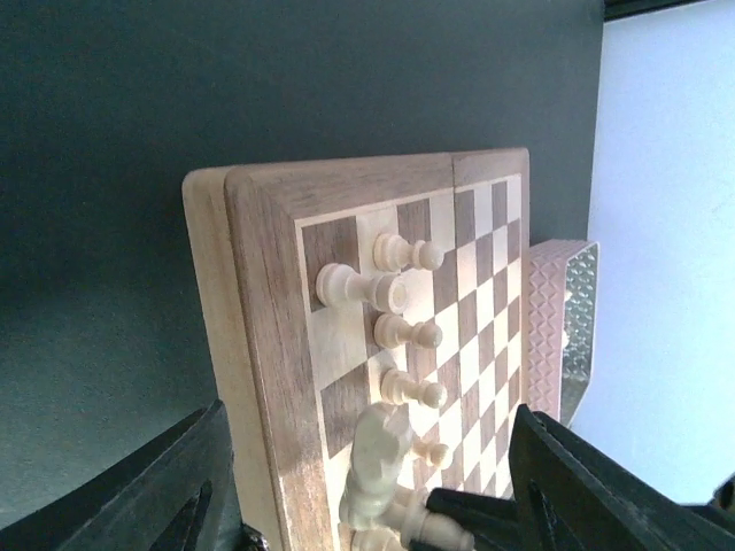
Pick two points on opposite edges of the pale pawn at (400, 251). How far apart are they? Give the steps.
Physical span ≈ 2.9 cm
Edges: (373, 251), (442, 251)
Span in the image = 442 − 373 = 69 px
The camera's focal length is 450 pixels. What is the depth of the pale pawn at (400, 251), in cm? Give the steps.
Depth = focal length × physical span / span in the image = 450 × 2.9 / 69 = 18.9 cm
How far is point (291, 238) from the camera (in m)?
0.149
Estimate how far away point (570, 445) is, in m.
0.073
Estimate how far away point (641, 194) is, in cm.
71.6
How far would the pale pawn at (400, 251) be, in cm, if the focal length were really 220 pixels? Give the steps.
Depth = focal length × physical span / span in the image = 220 × 2.9 / 69 = 9.2 cm
